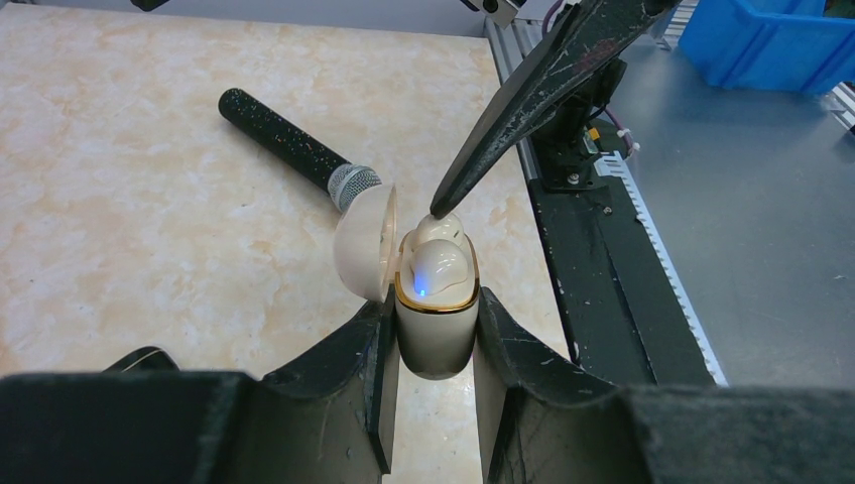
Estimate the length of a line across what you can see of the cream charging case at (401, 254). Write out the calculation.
Real size: about 5.0 cm
Edge pixels: (357, 197), (472, 347)
Size in pixels = sqrt((472 - 357)^2 + (347 - 197)^2) = 189 px
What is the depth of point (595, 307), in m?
0.409
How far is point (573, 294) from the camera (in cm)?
41.5
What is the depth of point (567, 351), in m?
0.380
